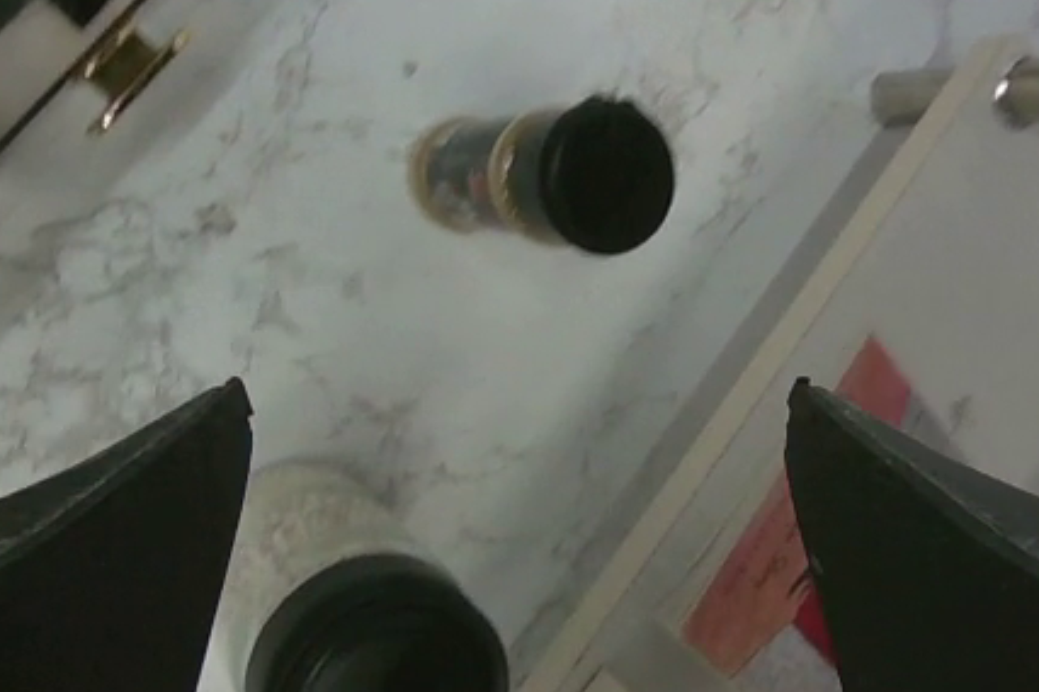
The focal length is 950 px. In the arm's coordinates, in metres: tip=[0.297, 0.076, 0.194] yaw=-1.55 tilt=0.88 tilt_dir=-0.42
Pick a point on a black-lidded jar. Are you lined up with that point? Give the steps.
Black-lidded jar: pixel (583, 176)
Where the gripper would land if lowered straight down: (261, 296)
Error right in the picture ≈ 0.060 m
Error up in the picture ≈ 0.038 m
Picture right, in the arm's axes = (cos(yaw), sin(yaw)) = (cos(-1.55), sin(-1.55)) = (0.021, -1.000)
Picture up, in the arm's axes = (-sin(yaw), cos(yaw)) = (1.000, 0.021)
Move = error right × picture right + error up × picture up = 0.060 × (0.021, -1.000) + 0.038 × (1.000, 0.021) = (0.039, -0.059) m
Target = tip + move = (0.297, 0.076) + (0.039, -0.059) = (0.336, 0.017) m
Distance to move = √(0.039² + (-0.059)²) = 0.071 m
Lined up (within 0.02 m)? 0.071 ≥ 0.02, so no
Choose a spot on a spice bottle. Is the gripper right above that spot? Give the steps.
Spice bottle: pixel (367, 664)
Where the gripper would land if lowered straight down: (261, 296)
Error right in the picture ≈ -0.003 m
Error up in the picture ≈ -0.074 m
Picture right, in the arm's axes = (cos(yaw), sin(yaw)) = (cos(-1.55), sin(-1.55)) = (0.021, -1.000)
Picture up, in the arm's axes = (-sin(yaw), cos(yaw)) = (1.000, 0.021)
Move = error right × picture right + error up × picture up = -0.003 × (0.021, -1.000) + (-0.074) × (1.000, 0.021) = (-0.074, 0.001) m
Target = tip + move = (0.297, 0.076) + (-0.074, 0.001) = (0.223, 0.077) m
Distance to move = √((-0.074)² + 0.001²) = 0.074 m
Lined up (within 0.02 m)? 0.074 ≥ 0.02, so no
